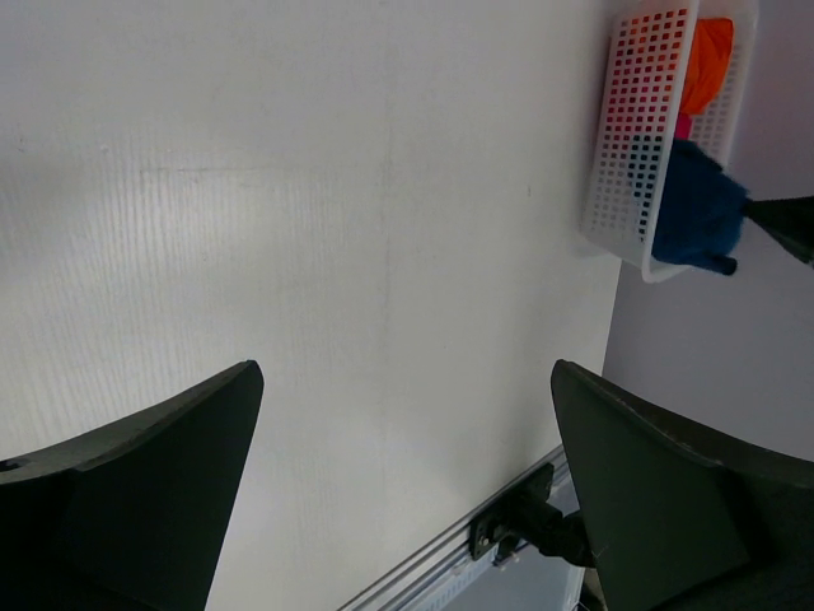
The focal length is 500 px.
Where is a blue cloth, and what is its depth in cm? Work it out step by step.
Position in the image: (700, 225)
Endpoints: (692, 265), (713, 160)
Size in pixels = √((713 − 692)² + (265 − 160)²) = 107 px
True size ≈ 12.2 cm
Distance from the camera = focal length × true size ÷ size in pixels = 500 × 12.2 ÷ 107 = 57.0 cm
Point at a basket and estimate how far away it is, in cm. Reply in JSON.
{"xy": [651, 43], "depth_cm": 55.4}
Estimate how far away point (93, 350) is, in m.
0.290
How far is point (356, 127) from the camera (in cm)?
37.5
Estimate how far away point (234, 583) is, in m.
0.406
